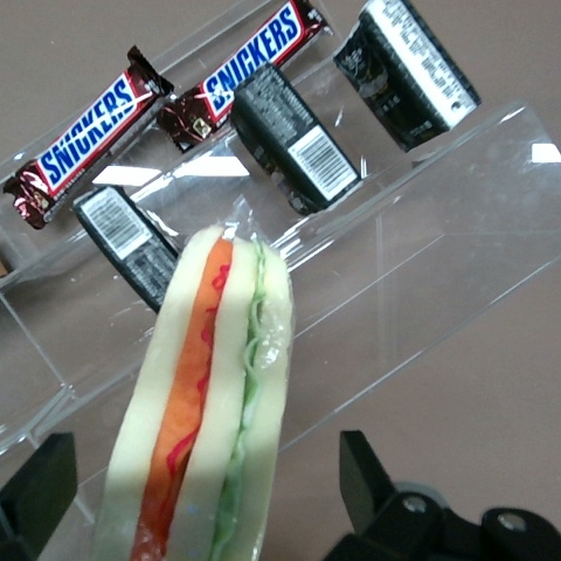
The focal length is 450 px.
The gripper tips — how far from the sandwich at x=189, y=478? Approximately 21mm.
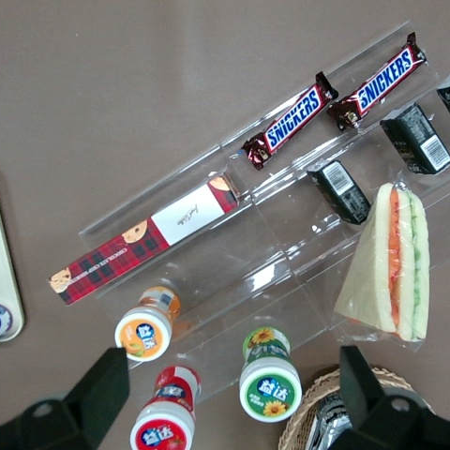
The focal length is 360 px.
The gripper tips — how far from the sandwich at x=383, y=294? Approximately 175mm.
